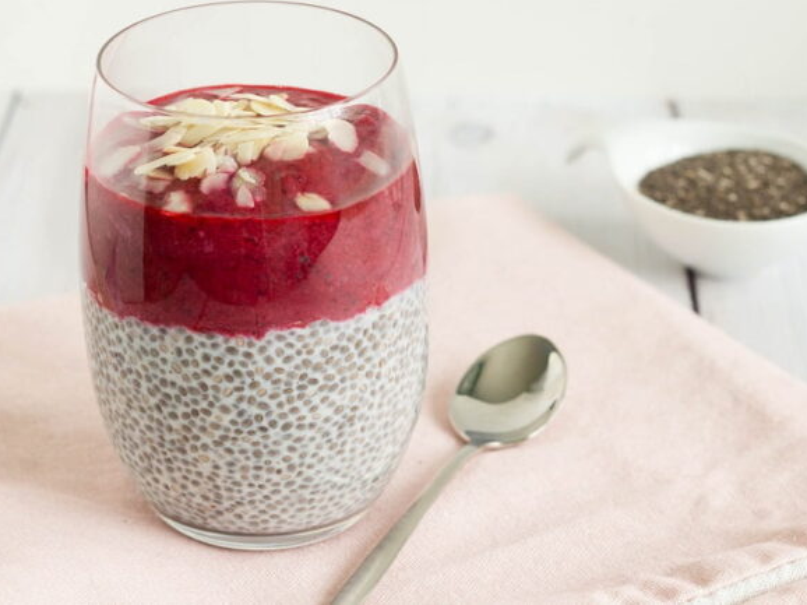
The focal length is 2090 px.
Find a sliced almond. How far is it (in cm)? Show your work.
Location: (247, 134)
Opposite edges: (214, 139), (281, 130)
Size in the image = √((281 − 214)² + (139 − 130)²) = 68 px
Actual size ≈ 1.4 cm
Depth = focal length × actual size ÷ size in the image = 2090 × 1.4 ÷ 68 = 43.0 cm
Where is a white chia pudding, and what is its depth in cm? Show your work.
Location: (263, 414)
Opposite edges: (106, 419), (419, 405)
Size in the image = √((419 − 106)² + (419 − 405)²) = 313 px
Actual size ≈ 7.1 cm
Depth = focal length × actual size ÷ size in the image = 2090 × 7.1 ÷ 313 = 47.4 cm
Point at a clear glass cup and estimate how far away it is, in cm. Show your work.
Location: (253, 266)
Opposite edges: (245, 2), (265, 547)
Size in the image = √((265 − 245)² + (547 − 2)²) = 545 px
Actual size ≈ 12.1 cm
Depth = focal length × actual size ÷ size in the image = 2090 × 12.1 ÷ 545 = 46.4 cm
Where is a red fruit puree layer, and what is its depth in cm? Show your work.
Location: (258, 238)
Opposite edges: (83, 252), (420, 215)
Size in the image = √((420 − 83)² + (252 − 215)²) = 339 px
Actual size ≈ 7.3 cm
Depth = focal length × actual size ÷ size in the image = 2090 × 7.3 ÷ 339 = 45.0 cm
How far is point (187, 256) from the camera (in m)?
0.45
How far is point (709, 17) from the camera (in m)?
0.82
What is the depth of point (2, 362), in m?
0.56
